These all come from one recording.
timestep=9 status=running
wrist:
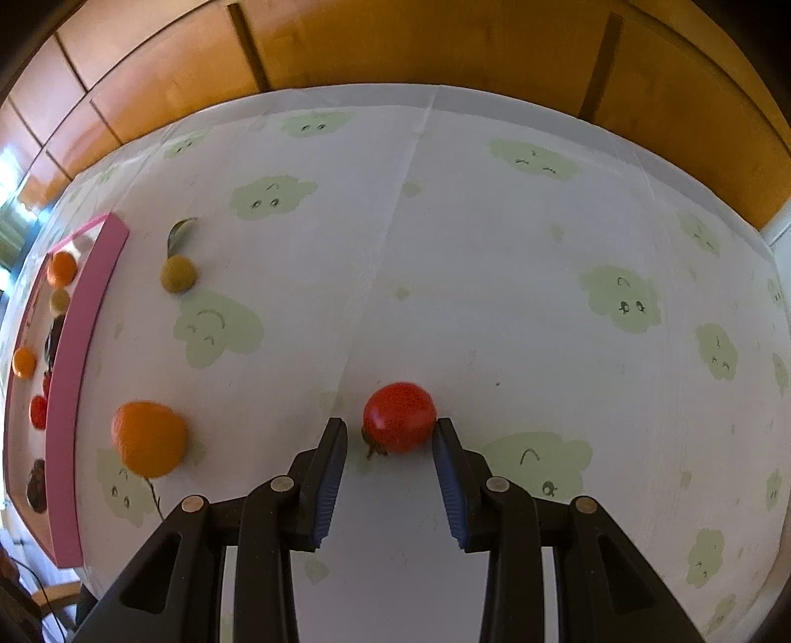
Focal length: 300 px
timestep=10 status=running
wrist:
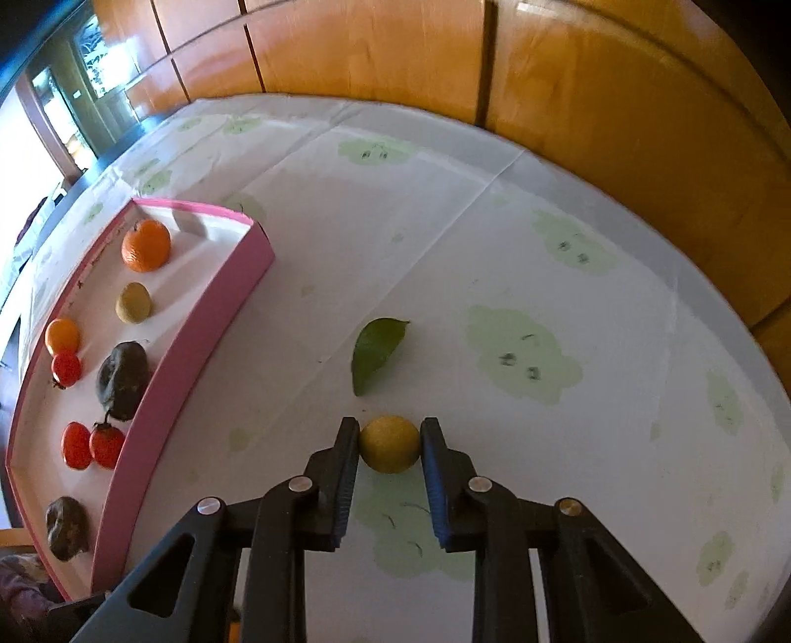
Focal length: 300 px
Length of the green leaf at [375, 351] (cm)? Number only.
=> 3.5
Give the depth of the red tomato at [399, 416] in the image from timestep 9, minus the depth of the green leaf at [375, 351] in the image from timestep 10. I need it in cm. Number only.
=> -2.7
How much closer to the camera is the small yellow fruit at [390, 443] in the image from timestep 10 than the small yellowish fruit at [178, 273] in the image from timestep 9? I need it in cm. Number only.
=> 3.7
